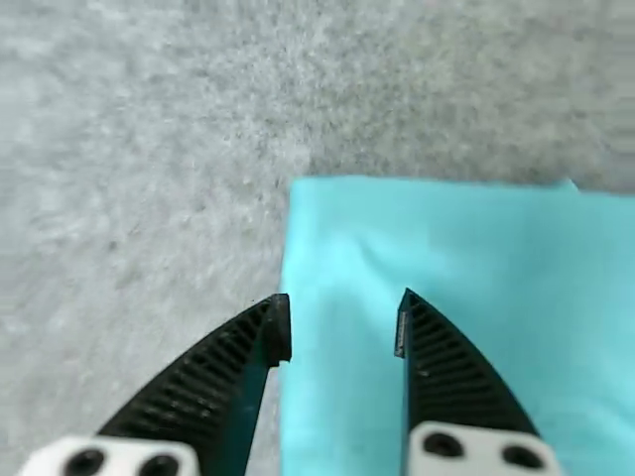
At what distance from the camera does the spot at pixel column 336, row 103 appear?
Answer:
6 inches, roughly.
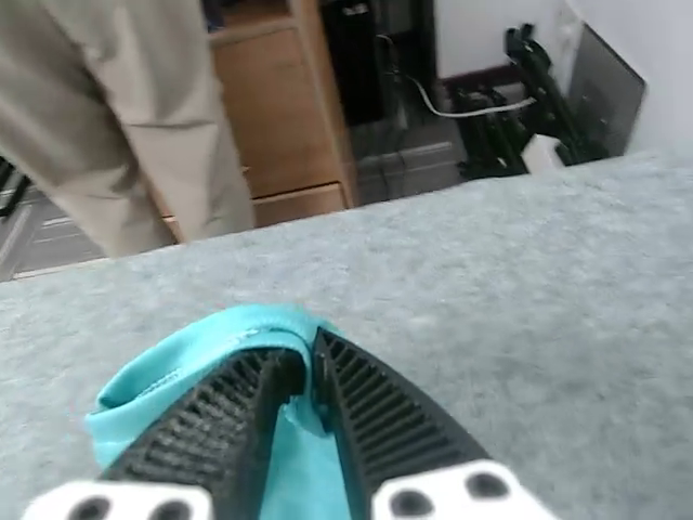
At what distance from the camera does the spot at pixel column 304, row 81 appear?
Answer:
33 inches, roughly.
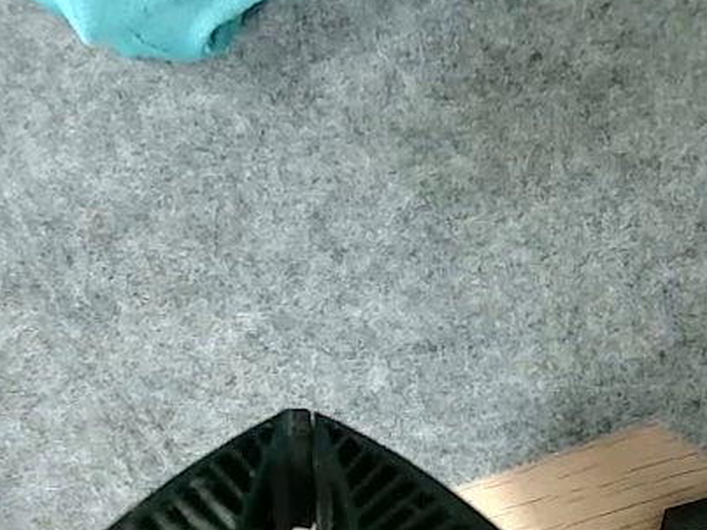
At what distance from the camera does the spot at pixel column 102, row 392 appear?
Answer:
8 inches, roughly.
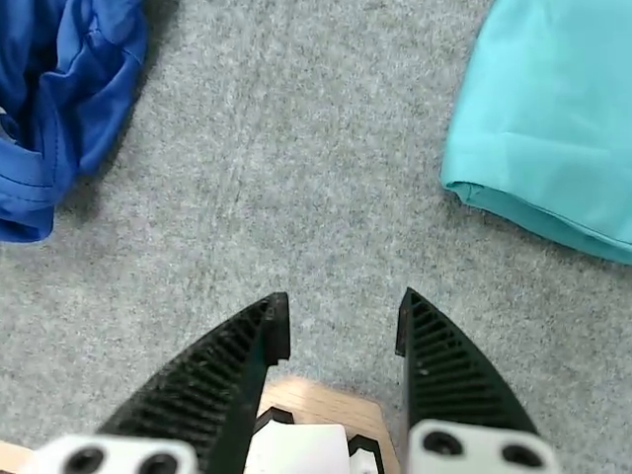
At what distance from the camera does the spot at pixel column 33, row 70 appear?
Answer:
8 inches, roughly.
